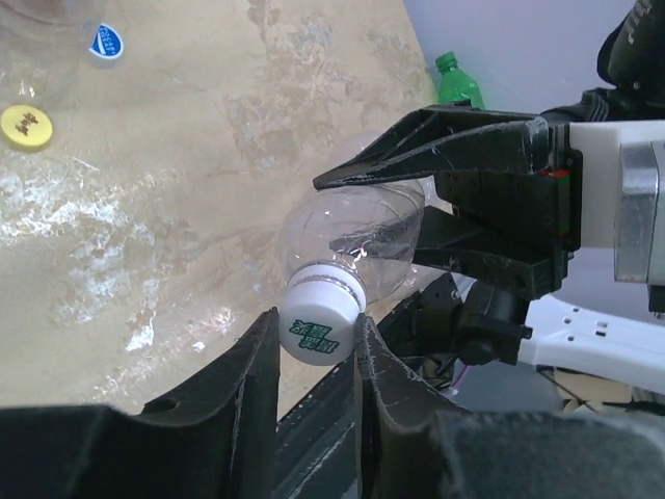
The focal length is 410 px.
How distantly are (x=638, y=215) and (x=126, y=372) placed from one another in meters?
0.332

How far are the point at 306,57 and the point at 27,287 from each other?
0.363 metres

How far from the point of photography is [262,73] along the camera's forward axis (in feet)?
1.396

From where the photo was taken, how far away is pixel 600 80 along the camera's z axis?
21.09 inches

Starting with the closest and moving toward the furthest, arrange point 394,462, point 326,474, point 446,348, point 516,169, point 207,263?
point 394,462, point 516,169, point 207,263, point 326,474, point 446,348

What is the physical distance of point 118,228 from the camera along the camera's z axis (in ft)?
1.037

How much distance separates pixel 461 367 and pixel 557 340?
0.214 m

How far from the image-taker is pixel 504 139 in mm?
171

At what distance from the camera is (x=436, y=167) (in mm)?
199

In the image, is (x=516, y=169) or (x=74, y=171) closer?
(x=516, y=169)

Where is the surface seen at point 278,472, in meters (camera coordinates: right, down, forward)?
(-0.057, 0.206, 0.377)

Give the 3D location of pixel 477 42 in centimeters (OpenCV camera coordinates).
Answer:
(20.9, -31.8, 60.6)

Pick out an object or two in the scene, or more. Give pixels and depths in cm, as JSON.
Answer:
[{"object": "blue cap", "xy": [105, 43], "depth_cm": 31.1}, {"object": "yellow cap", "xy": [26, 125], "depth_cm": 27.4}, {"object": "white cap", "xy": [313, 335], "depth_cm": 13.5}]

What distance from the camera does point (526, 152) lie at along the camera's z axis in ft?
0.543

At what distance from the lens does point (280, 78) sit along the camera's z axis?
1.446 feet

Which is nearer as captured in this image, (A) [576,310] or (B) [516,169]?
(B) [516,169]

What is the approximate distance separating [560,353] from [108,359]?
0.399 m

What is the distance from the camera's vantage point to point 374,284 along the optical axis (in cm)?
17.0
